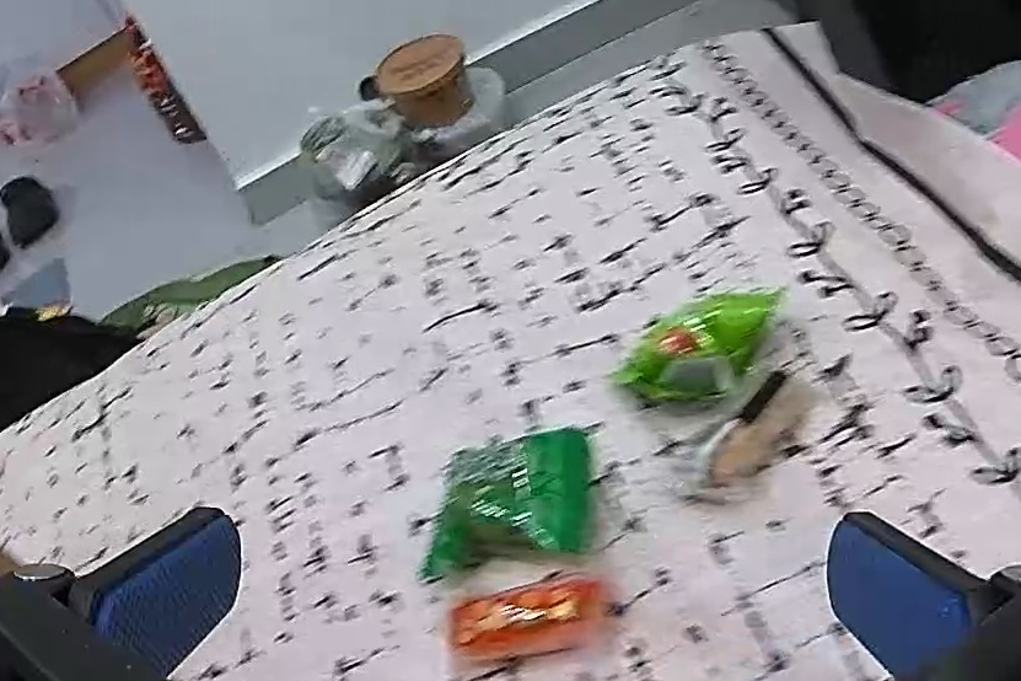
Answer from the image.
the green packet seen at (515, 497) width, estimated: 0.052 meters
camera proximity the patterned cloth vs the green packet seen at (515, 497): the green packet
the patterned cloth seen at (481, 303)–the green packet seen at (515, 497) distance: 0.121 meters
